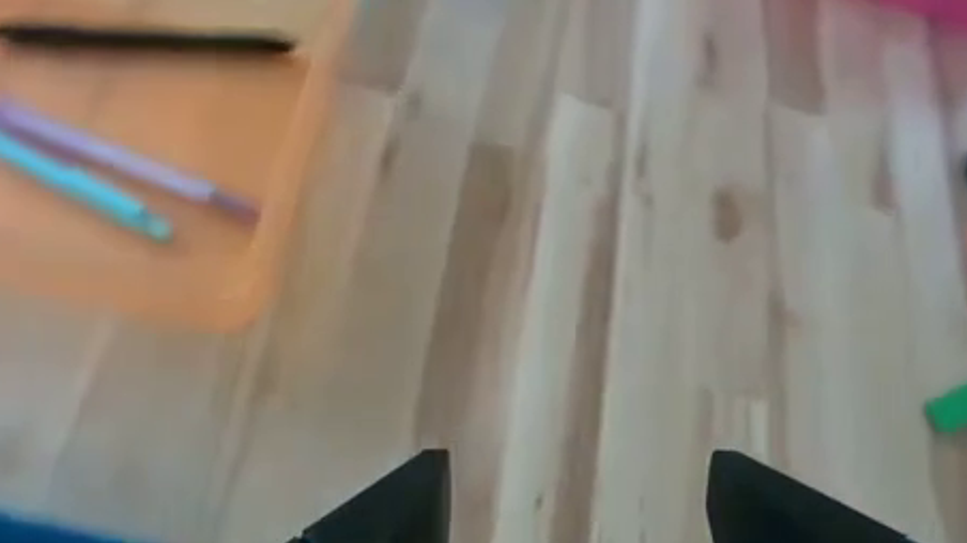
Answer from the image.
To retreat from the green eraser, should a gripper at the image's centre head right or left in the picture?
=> Left
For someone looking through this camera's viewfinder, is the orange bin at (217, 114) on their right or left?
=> Left
